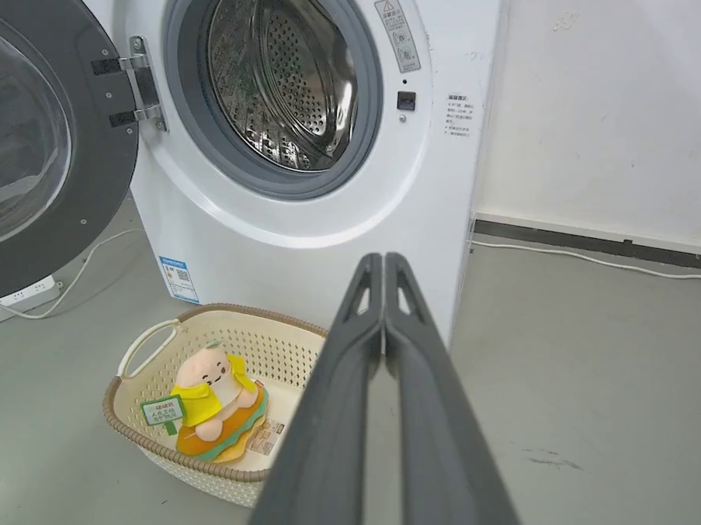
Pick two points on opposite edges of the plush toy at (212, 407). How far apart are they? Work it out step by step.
Real size ≈ 13.7 cm
Edge pixels: (181, 367), (238, 441)
Apparent size = √((238 - 181)² + (441 - 367)²) = 93 px
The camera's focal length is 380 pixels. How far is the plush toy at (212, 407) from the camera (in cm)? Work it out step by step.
Distance = focal length · real size / apparent size = 380 · 13.7 / 93 = 56.0 cm
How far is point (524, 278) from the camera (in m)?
0.95
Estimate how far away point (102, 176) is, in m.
0.56
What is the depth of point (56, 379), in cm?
68.8
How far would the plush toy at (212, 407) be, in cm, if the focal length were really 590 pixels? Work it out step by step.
Distance = focal length · real size / apparent size = 590 · 13.7 / 93 = 86.9 cm
